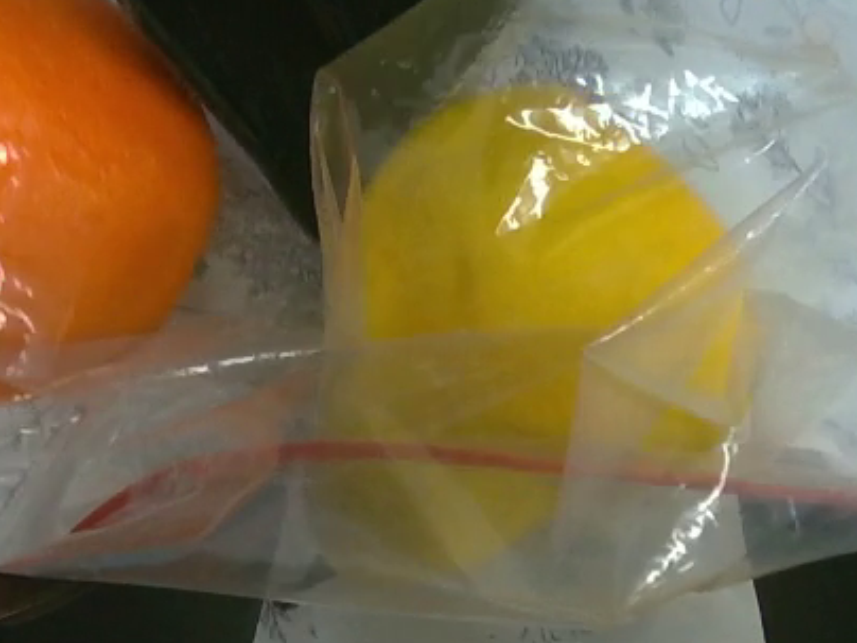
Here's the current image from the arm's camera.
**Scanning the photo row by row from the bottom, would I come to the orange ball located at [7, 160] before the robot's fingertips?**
No

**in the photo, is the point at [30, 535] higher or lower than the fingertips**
Lower

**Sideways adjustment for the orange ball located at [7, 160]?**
6.9 centimeters left

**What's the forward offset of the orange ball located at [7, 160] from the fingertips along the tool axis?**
About 1.3 centimeters

